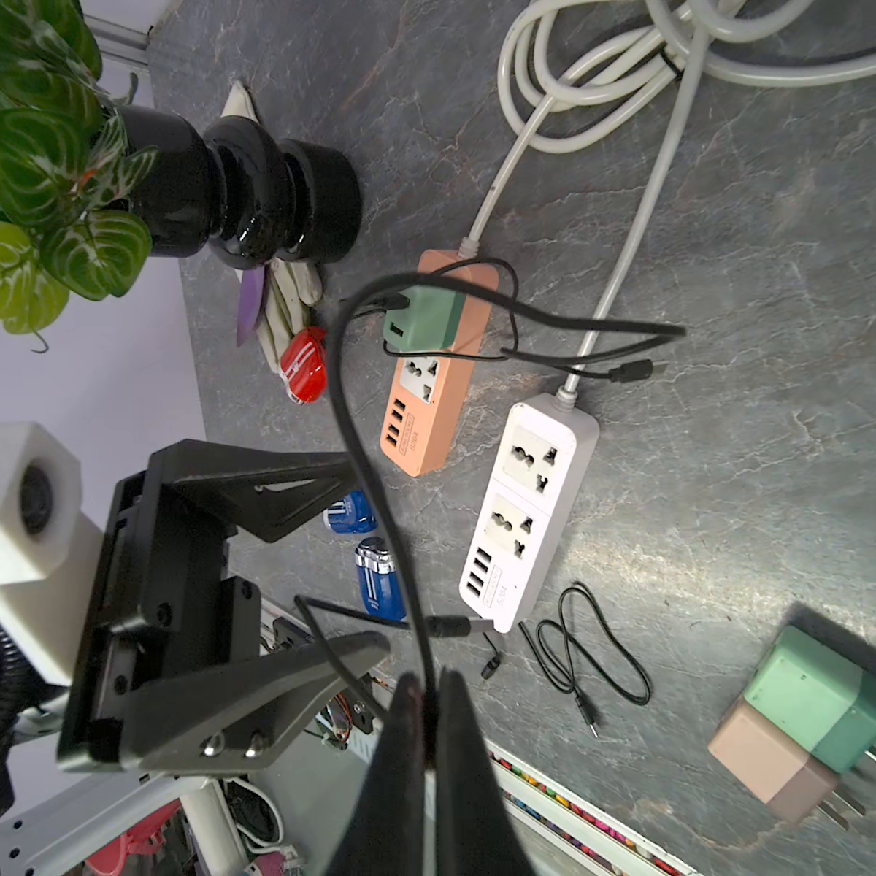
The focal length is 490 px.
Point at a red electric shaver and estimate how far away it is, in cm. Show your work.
Pixel: (307, 364)
Opposite edges: (302, 331), (305, 403)
Size in the image = √((305 - 302)² + (403 - 331)²) = 72 px
True size ≈ 6.6 cm
Distance = focal length × true size / size in the image = 490 × 6.6 / 72 = 44.9 cm
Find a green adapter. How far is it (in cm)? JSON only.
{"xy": [423, 318], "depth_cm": 30.2}
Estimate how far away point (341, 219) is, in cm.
41.2
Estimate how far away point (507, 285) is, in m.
0.34
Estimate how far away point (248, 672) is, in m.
0.17
